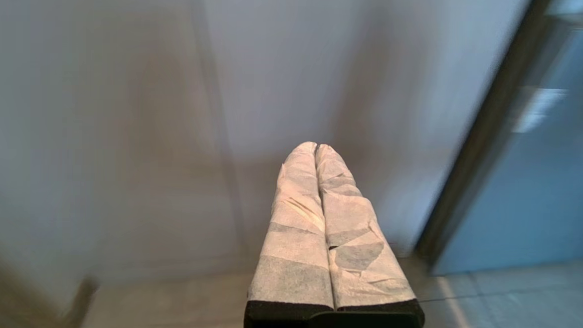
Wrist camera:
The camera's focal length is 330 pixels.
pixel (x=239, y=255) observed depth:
99.2 cm.
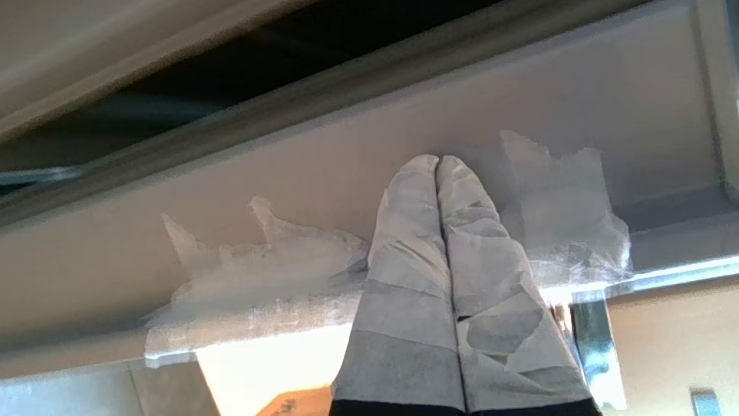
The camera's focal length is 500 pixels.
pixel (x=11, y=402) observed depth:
100.7 cm.
